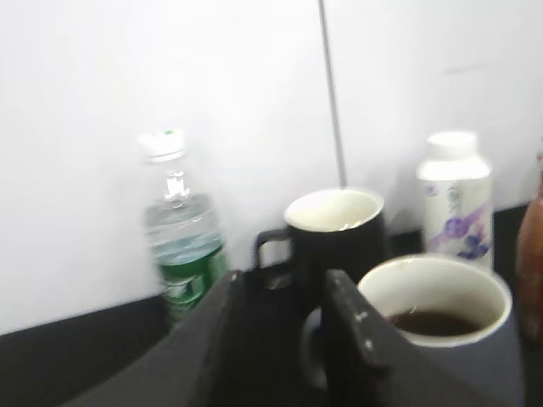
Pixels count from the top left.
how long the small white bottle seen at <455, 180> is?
~11.1 cm
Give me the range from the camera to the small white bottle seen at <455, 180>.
~35.5 cm
